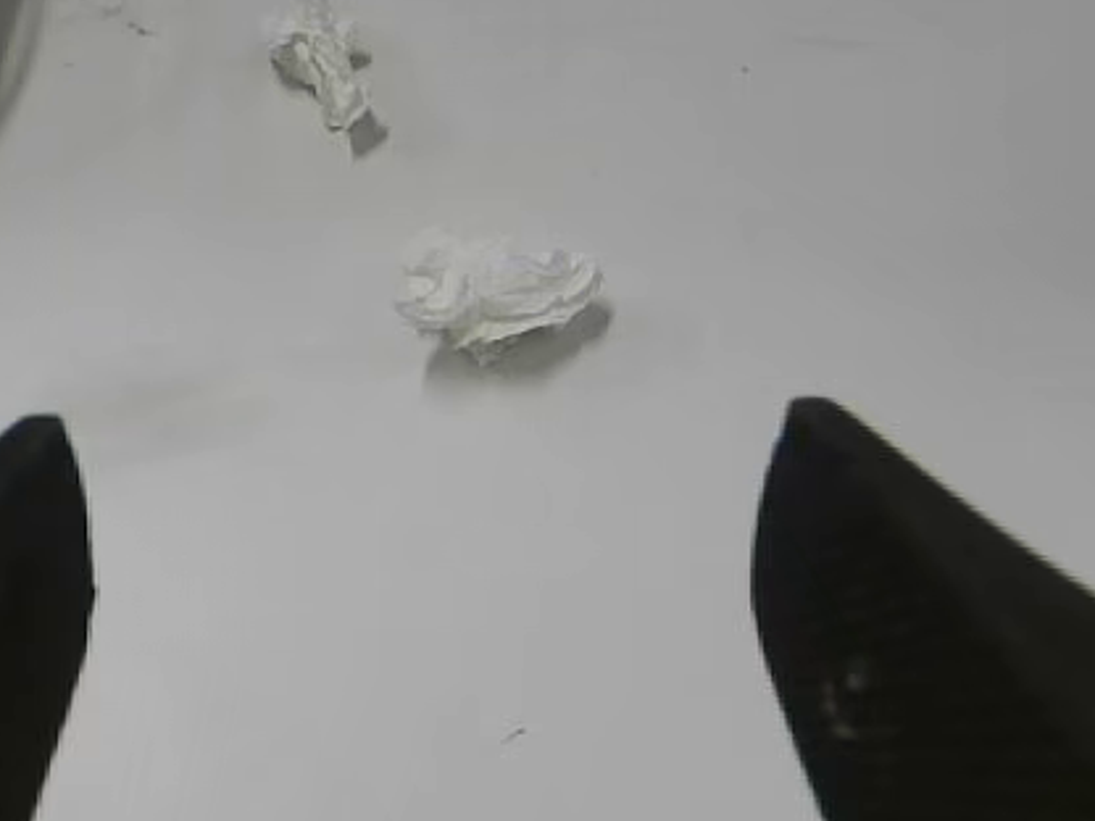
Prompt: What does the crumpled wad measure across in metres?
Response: approximately 0.037 m

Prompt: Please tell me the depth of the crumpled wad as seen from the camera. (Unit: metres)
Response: approximately 0.373 m

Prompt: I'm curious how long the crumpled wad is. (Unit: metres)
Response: approximately 0.052 m

